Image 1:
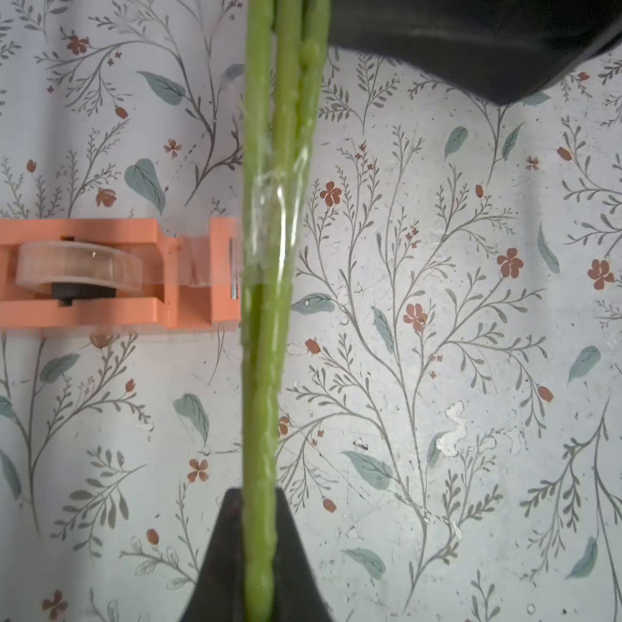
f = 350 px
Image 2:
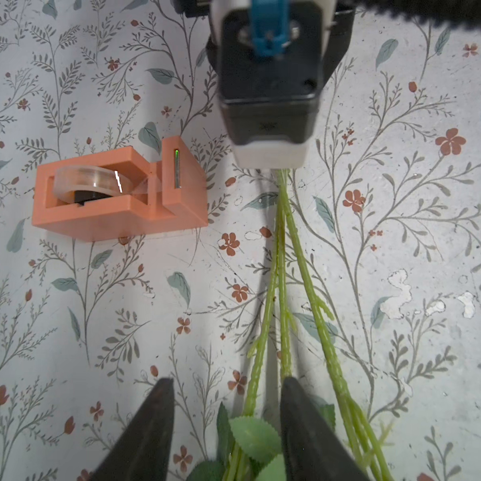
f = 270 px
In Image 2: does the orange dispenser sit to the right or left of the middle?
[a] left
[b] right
a
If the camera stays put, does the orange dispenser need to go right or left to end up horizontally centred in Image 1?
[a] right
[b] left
a
